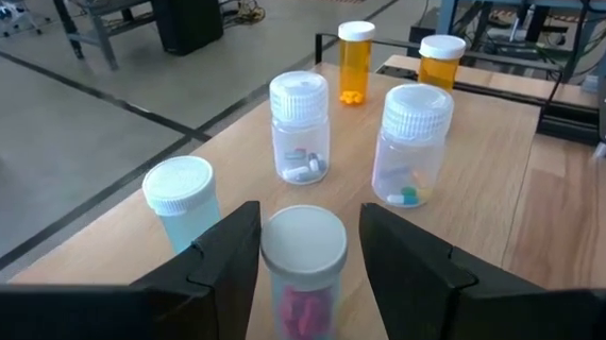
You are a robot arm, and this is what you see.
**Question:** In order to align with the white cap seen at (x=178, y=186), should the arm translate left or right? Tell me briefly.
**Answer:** Left!

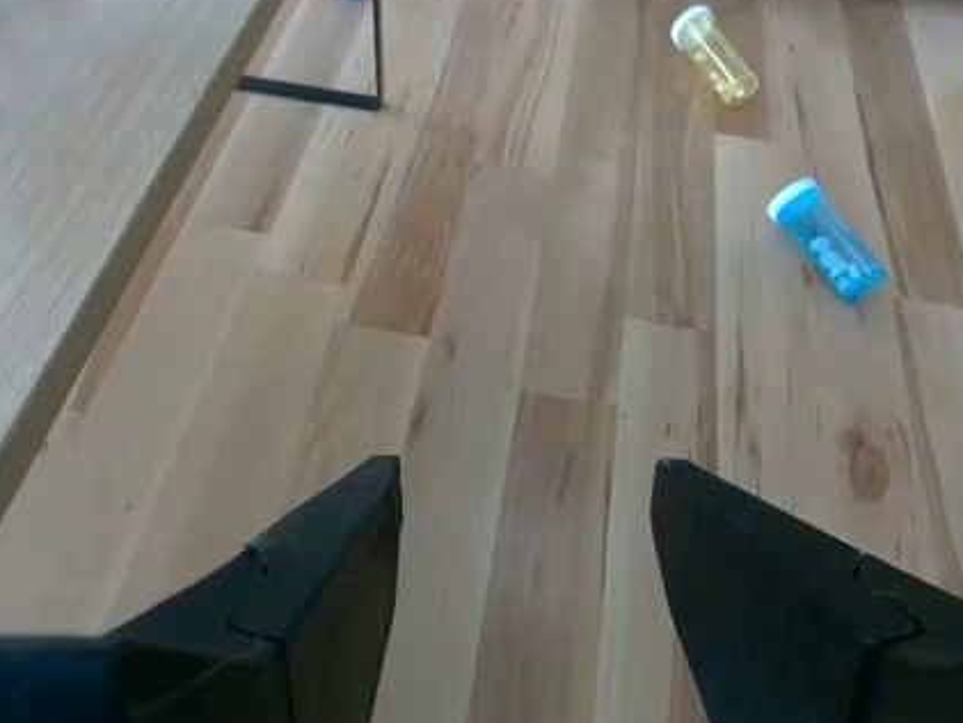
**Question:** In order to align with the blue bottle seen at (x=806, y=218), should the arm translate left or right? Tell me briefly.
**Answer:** Right!

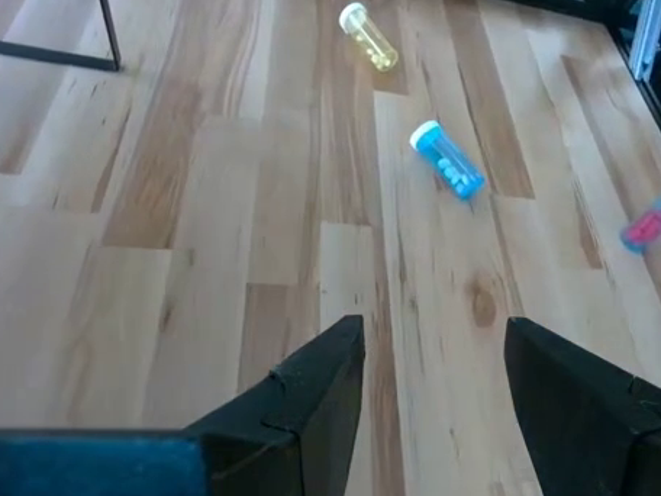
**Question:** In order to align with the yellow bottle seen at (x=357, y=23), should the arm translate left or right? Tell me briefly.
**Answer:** Left!

